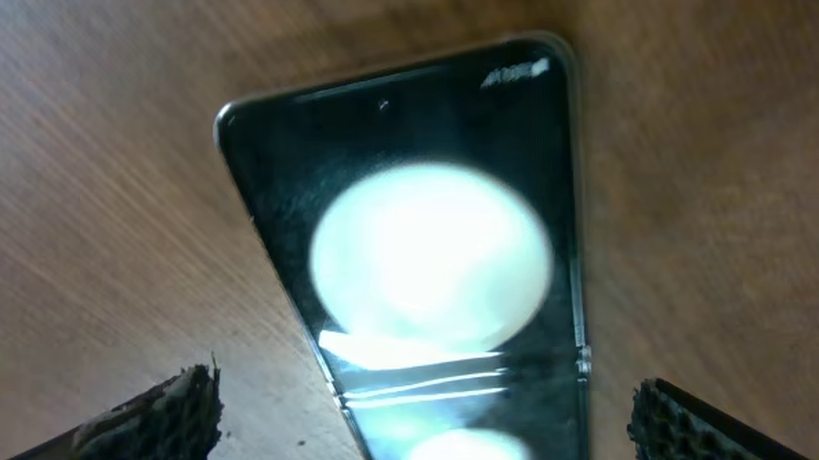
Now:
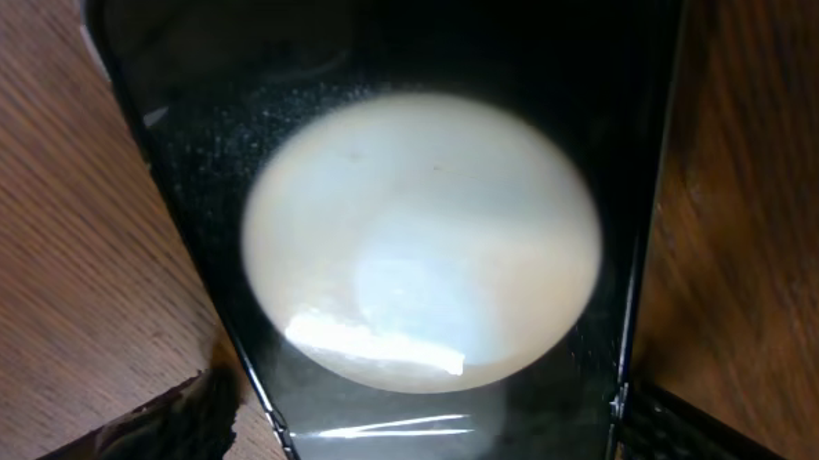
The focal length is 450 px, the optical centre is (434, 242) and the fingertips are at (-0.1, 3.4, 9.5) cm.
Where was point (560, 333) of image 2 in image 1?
[529, 313]
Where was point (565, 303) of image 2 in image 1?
[530, 292]
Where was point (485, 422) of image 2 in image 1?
[487, 382]
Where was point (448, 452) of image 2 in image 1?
[462, 407]
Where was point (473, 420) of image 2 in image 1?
[478, 381]
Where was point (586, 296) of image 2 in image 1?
[543, 286]
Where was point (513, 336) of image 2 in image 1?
[497, 317]
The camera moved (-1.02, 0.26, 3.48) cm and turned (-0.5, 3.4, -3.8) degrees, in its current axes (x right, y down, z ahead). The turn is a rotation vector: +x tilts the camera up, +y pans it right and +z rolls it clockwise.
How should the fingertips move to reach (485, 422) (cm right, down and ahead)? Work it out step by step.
Match in image 1: (487, 382)
Lens distortion: small
Corrected for the turn = (487, 382) rotated by (0.5, -3.4, 3.8) degrees = (451, 379)
Disparity in y = 379 − 422 = -43 px
Pixels from centre = 379 − 242 = 137 px
Depth = (focal length × move down − pixels from centre × move ahead) ÷ disparity = (450 × 0.26 − 137 × 3.48) ÷ (-43) = (117 − 476.76) ÷ (-43) = -359.76 ÷ (-43) = 8.4 cm
Right of the camera = (x − centre x) × depth ÷ focal length = (485 − 434) × 8.4 ÷ 450 = 1.0 cm
Down from the camera = (y − centre y) × depth ÷ focal length = (422 − 242) × 8.4 ÷ 450 = 3.4 cm
Offset = (right, down, depth) − fingertips = (1.0, 3.4, 8.4) − (-0.1, 3.4, 9.5) = (1.1, 0.0, -1.1) cm
Between the fingers? yes
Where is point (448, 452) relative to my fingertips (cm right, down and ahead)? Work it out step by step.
Match in image 1: (462, 407)
Lens distortion: small
Corrected for the turn = (462, 407) rotated by (0.5, -3.4, 3.8) degrees = (424, 403)
Disparity in y = 403 − 452 = -49 px
Pixels from centre = 403 − 242 = 161 px
Depth = (focal length × move down − pixels from centre × move ahead) ÷ disparity = (450 × 0.26 − 161 × 3.48) ÷ (-49) = (117 − 560.28) ÷ (-49) = -443.28 ÷ (-49) = 9.0 cm
Right of the camera = (x − centre x) × depth ÷ focal length = (448 − 434) × 9.0 ÷ 450 = 0.3 cm
Down from the camera = (y − centre y) × depth ÷ focal length = (452 − 242) × 9.0 ÷ 450 = 4.2 cm
Offset = (right, down, depth) − fingertips = (0.3, 4.2, 9.0) − (-0.1, 3.4, 9.5) = (0.4, 0.8, -0.5) cm
Between the fingers? yes
